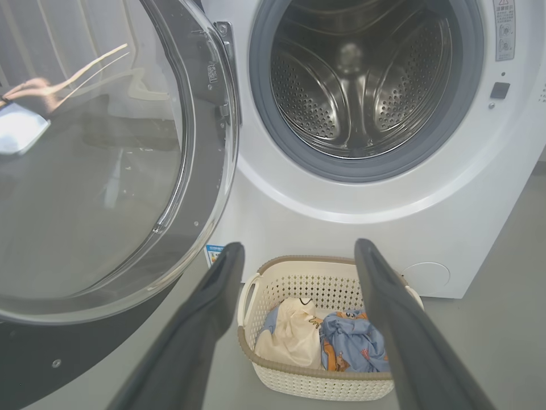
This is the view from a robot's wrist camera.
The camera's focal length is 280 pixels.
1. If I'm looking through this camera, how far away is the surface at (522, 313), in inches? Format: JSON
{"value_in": 22.2}
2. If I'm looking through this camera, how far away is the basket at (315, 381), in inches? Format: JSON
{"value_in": 15.1}
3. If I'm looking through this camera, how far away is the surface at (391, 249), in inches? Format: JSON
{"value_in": 21.5}
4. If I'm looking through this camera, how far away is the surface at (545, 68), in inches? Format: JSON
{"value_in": 12.9}
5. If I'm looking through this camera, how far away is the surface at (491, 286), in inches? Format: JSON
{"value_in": 24.9}
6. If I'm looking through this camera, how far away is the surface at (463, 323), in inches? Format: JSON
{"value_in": 22.1}
